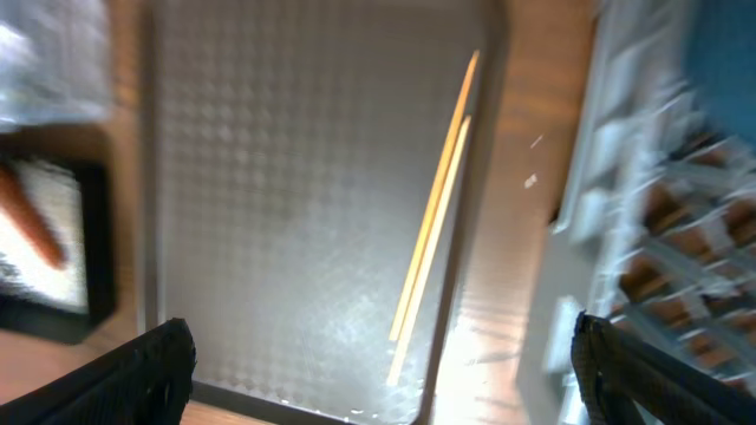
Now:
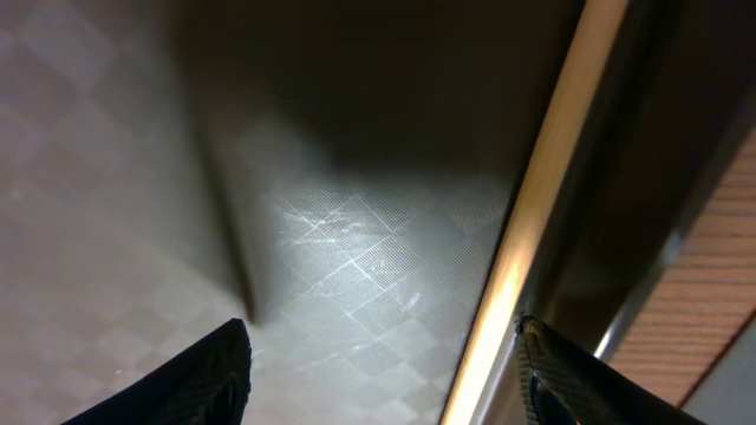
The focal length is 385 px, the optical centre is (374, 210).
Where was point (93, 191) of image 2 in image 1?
[328, 205]
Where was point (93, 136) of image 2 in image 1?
[333, 190]
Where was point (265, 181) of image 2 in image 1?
[373, 205]
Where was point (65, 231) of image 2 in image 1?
[316, 216]
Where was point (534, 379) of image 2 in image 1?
on the gripper
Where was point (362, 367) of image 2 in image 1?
[394, 278]
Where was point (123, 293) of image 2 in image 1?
[324, 239]
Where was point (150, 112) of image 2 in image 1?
[349, 185]
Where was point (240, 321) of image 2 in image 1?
on the gripper
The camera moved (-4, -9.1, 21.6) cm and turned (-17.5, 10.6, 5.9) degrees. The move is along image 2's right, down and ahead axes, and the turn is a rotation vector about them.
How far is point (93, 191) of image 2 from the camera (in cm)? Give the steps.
Same point in image 1: (328, 205)
Lens distortion: small
Corrected for the turn = (328, 205) rotated by (17.5, -10.6, -5.9) degrees = (242, 89)
Shift in x = 242 − 93 = 149 px
Pixels from centre = 242 − 374 = -132 px
Depth = (focal length × move right − pixels from centre × move ahead) / shift = (385 × (-4) − (-132) × 21.6) / 149 = (-1540 − (-2851.2)) / 149 = 1311.2 / 149 = 8.8 cm
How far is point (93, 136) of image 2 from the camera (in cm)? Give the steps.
Same point in image 1: (333, 190)
Lens distortion: small
Corrected for the turn = (333, 190) rotated by (17.5, -10.6, -5.9) degrees = (244, 72)
Shift in x = 244 − 93 = 151 px
Pixels from centre = 244 − 374 = -130 px
Depth = (focal length × move right − pixels from centre × move ahead) / shift = (385 × (-4) − (-130) × 21.6) / 151 = (-1540 − (-2808)) / 151 = 1268 / 151 = 8.4 cm
